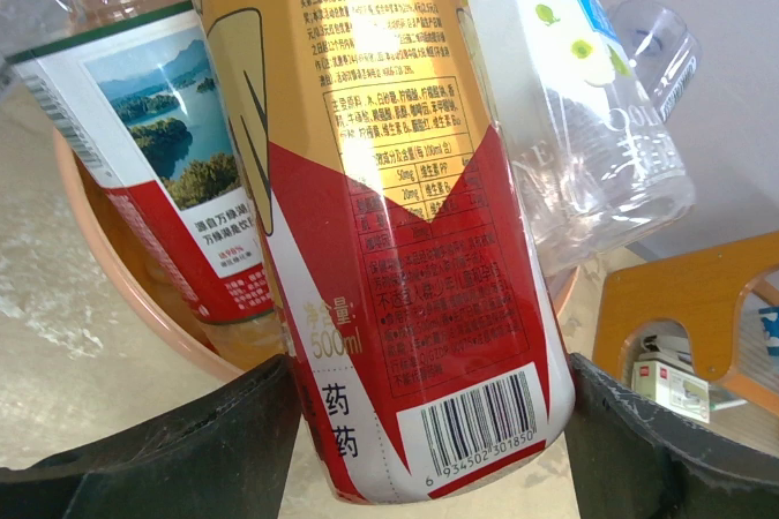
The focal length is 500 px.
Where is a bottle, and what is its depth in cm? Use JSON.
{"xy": [434, 381], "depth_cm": 10.4}
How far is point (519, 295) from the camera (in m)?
0.11
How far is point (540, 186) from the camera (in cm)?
17.8
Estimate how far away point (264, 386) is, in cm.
11.3
